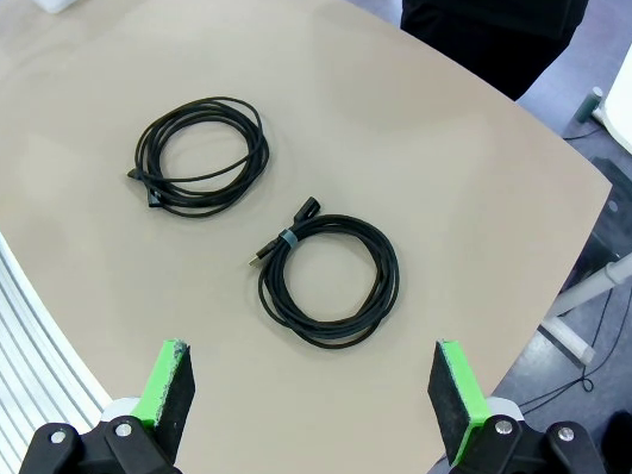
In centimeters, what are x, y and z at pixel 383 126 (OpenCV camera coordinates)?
(8.3, -13.3, 50.7)

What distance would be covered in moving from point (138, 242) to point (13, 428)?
15.75 inches

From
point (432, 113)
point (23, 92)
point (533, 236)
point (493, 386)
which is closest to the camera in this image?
point (493, 386)

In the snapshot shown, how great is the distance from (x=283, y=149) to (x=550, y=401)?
1.196 meters

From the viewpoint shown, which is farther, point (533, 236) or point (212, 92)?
point (212, 92)

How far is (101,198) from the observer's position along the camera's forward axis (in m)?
0.480

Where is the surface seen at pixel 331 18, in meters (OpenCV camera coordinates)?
(0.026, -0.324, 0.584)

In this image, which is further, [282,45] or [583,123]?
[583,123]

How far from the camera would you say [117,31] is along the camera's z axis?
597mm

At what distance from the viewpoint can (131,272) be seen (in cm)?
44.5

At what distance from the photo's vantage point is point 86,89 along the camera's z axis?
0.550m

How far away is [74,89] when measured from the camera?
1.811 ft

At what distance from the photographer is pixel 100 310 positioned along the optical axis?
42.8 centimetres

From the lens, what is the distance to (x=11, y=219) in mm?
474

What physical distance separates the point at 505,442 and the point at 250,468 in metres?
0.348

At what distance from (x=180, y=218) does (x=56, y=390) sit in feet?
1.135

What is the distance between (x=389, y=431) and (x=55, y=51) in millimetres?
748

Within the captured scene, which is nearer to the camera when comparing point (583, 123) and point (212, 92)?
point (212, 92)

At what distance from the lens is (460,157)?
0.490 m

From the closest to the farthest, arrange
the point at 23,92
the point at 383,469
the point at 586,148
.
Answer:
the point at 383,469 → the point at 23,92 → the point at 586,148

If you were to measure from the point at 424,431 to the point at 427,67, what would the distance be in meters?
0.452

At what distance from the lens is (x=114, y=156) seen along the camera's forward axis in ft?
1.646

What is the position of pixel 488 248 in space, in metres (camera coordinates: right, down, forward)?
(0.190, 0.012, 0.448)
